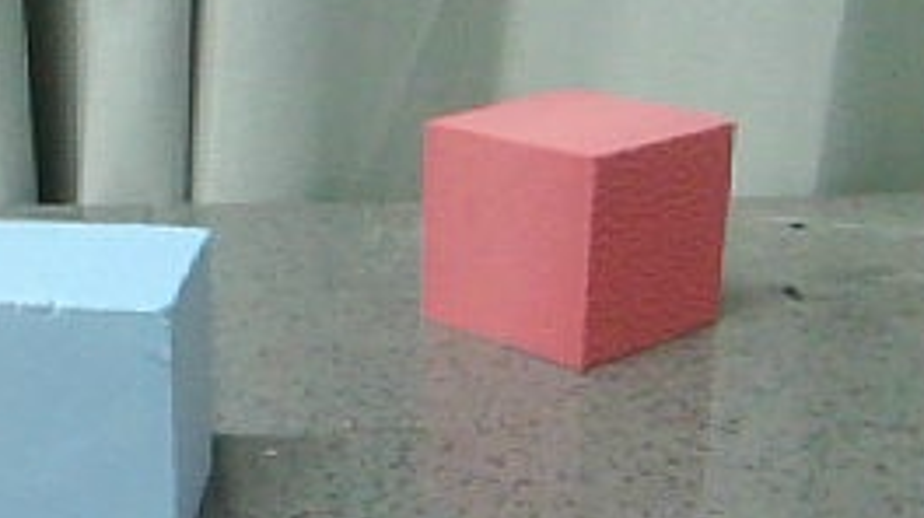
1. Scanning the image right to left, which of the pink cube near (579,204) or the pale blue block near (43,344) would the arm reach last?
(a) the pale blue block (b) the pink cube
a
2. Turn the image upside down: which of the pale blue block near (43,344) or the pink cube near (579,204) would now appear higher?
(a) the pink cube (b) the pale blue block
b
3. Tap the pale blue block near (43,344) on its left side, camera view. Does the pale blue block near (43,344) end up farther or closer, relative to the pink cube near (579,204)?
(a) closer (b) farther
a
